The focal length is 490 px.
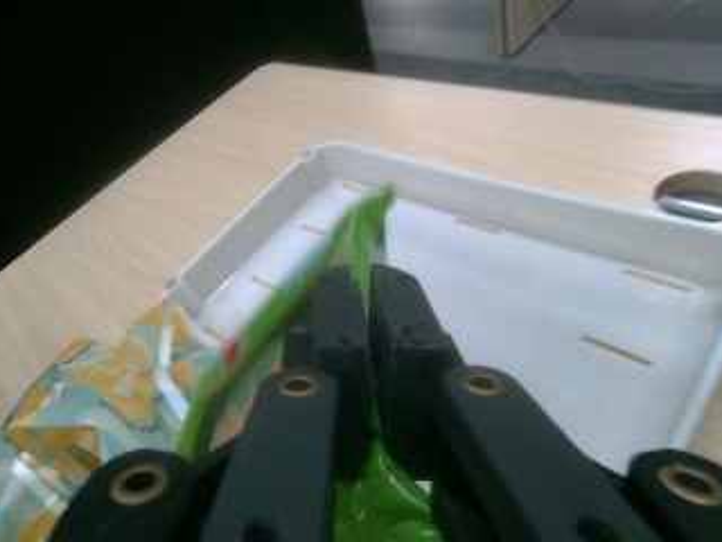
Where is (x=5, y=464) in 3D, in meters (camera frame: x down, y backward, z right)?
(0.132, -0.310, -0.241)

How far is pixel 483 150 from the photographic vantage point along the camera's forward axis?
42.4 cm

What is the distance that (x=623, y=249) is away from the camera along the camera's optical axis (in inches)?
12.16

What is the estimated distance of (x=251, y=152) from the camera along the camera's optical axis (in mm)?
524

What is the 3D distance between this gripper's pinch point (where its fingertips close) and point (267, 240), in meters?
0.31

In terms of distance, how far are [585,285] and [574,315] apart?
2.3 cm

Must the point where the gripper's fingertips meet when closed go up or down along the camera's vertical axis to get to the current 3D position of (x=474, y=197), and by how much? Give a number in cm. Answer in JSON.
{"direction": "up", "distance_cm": 5.8}

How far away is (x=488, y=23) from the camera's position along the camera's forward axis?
1.83 metres

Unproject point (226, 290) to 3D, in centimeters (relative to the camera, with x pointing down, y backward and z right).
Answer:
(1.6, -38.9, -10.9)

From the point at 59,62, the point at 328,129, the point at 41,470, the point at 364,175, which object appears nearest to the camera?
the point at 41,470

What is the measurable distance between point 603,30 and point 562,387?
5.524ft

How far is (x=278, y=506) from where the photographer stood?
0.158ft

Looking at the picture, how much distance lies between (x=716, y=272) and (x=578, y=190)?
108 millimetres

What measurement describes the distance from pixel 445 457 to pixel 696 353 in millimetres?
254

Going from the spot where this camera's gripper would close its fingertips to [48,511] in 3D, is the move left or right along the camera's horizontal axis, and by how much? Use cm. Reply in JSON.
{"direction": "left", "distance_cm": 18.4}

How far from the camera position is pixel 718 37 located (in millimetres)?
1421

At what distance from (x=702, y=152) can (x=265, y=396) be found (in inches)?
15.61

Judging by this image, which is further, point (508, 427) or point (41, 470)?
point (41, 470)

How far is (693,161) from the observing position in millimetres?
356

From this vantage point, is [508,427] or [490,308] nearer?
[508,427]

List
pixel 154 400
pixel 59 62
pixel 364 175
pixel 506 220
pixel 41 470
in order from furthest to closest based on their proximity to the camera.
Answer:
1. pixel 59 62
2. pixel 364 175
3. pixel 506 220
4. pixel 41 470
5. pixel 154 400

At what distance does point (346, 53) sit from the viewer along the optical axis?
1445 millimetres

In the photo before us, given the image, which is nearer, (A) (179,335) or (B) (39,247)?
(A) (179,335)

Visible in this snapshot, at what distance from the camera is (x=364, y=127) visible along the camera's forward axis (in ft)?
1.63

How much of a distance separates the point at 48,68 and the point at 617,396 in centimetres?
99.3

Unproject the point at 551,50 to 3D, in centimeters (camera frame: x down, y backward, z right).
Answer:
(-69.6, -160.5, 59.8)

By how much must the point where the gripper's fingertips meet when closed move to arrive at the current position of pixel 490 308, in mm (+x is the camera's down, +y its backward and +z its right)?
(17, -206, 83)
